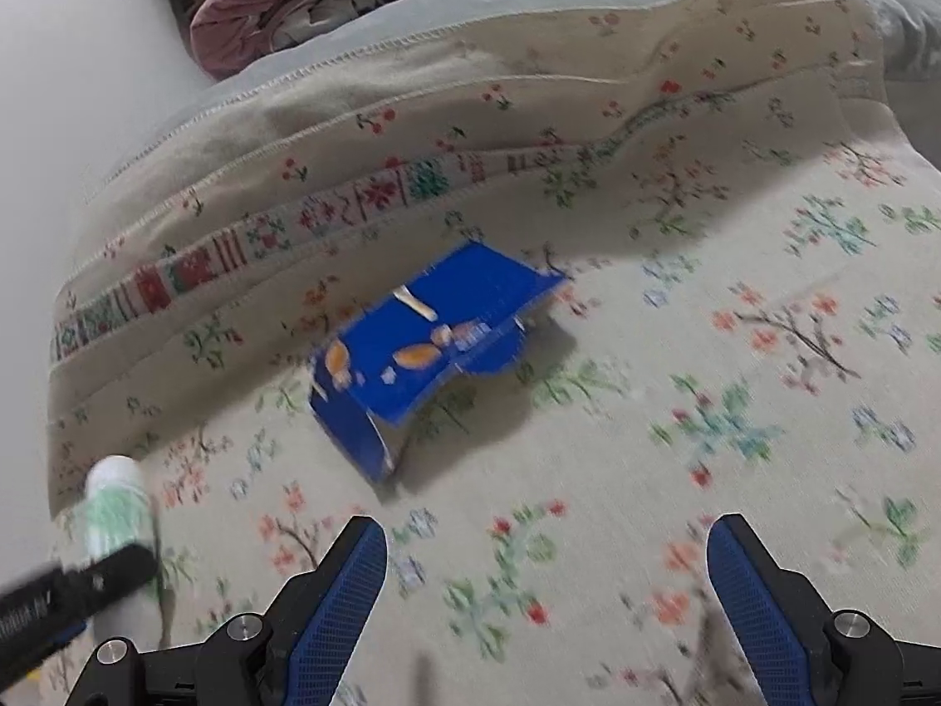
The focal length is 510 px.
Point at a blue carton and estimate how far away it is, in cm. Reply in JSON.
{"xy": [454, 320], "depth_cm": 20.0}
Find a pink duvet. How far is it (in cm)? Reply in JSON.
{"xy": [233, 27], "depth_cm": 57.5}
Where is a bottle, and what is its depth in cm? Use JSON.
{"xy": [118, 507], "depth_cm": 17.1}
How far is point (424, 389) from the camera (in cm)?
17.1
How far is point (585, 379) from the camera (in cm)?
19.1
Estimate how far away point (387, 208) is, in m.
0.227
